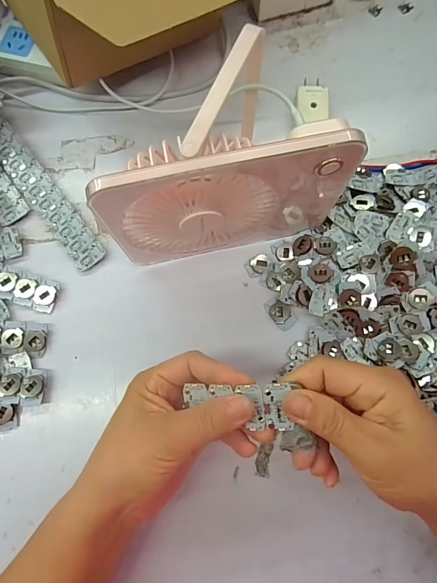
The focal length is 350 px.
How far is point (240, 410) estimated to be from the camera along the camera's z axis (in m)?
0.211

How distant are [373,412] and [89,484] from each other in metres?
0.178

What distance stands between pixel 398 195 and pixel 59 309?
1.103ft

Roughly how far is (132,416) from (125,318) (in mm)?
112

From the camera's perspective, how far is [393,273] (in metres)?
0.300

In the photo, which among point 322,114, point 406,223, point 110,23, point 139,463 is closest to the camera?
point 139,463

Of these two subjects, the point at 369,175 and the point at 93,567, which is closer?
the point at 93,567

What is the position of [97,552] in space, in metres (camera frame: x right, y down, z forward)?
(-0.076, 0.165, 0.222)

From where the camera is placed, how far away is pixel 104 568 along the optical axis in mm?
232

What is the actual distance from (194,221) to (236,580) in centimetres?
27.9

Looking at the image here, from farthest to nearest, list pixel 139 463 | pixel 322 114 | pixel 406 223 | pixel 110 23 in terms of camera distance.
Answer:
pixel 322 114 → pixel 406 223 → pixel 110 23 → pixel 139 463

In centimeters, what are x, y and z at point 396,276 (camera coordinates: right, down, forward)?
(15.2, -1.2, 29.9)

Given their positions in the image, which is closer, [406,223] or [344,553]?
[344,553]

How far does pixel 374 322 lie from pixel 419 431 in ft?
0.384

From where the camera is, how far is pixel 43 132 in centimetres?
36.0

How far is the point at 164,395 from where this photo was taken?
0.239 meters

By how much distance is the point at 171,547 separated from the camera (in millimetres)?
277

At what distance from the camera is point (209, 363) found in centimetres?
23.2

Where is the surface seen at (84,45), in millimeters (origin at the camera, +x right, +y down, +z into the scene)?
(-120, -221, 314)

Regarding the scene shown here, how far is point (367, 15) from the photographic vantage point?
0.393 meters

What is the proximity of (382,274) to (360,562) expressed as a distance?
0.741 ft

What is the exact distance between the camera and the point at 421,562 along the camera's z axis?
0.895 ft

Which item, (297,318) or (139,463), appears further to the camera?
(297,318)
